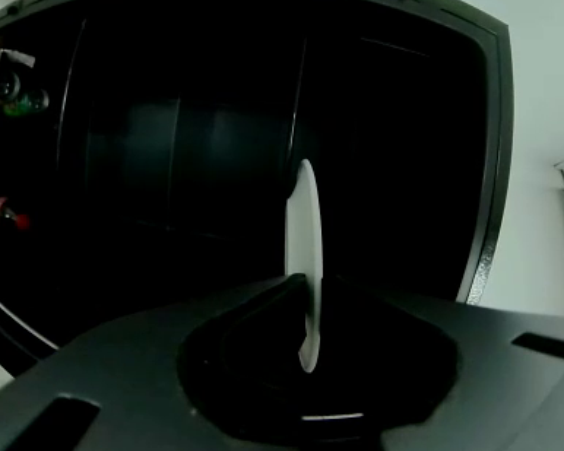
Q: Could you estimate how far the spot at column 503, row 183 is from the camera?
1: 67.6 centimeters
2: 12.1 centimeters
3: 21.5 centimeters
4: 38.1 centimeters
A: 2
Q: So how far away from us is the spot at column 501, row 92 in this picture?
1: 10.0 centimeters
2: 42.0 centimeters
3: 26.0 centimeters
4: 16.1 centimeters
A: 1
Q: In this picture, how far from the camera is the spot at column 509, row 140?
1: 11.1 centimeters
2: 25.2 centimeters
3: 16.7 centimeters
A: 1
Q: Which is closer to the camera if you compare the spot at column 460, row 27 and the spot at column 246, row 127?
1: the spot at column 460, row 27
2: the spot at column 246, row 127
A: 1
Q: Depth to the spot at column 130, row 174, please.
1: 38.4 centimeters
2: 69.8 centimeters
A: 1
